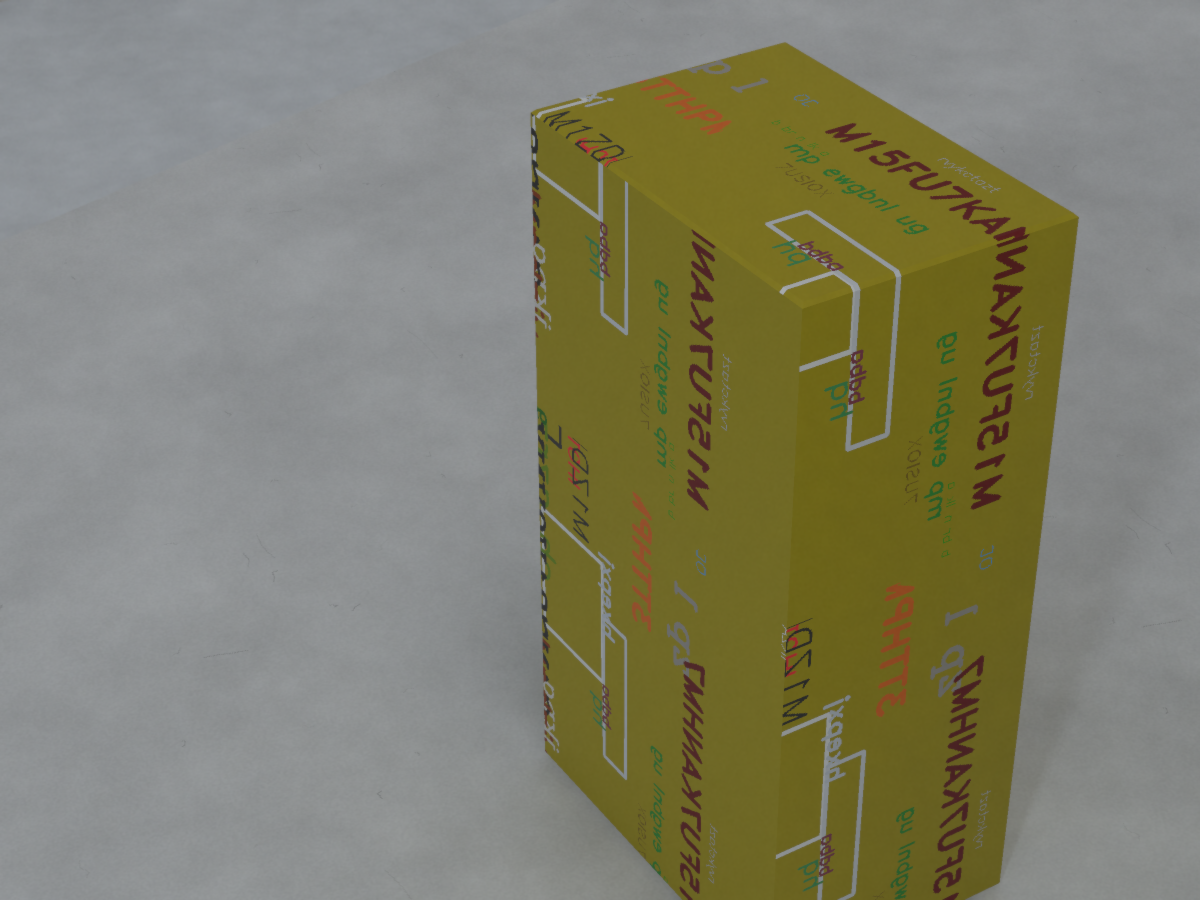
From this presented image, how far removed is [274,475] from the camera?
660mm

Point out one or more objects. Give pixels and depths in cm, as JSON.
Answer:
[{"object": "box", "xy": [790, 477], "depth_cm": 42.7}]

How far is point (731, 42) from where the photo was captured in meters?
0.90

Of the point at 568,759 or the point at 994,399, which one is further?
the point at 568,759

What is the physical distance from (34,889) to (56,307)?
0.847ft

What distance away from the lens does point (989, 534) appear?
18.26 inches

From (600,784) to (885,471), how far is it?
135 millimetres

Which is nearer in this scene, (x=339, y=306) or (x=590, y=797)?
(x=590, y=797)

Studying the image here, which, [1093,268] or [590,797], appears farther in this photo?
[1093,268]

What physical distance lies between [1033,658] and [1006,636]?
0.369ft

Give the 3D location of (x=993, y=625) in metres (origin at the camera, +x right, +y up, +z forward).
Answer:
(0.079, -0.035, 0.478)

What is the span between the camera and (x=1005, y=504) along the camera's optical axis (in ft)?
1.52

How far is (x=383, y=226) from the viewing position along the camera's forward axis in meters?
0.78

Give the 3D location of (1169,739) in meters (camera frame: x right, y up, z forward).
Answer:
(0.135, -0.068, 0.565)

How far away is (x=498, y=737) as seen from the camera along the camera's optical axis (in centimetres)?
56.7

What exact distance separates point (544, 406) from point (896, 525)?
9.2 cm

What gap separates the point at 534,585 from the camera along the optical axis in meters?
0.62

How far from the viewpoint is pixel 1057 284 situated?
1.441 ft
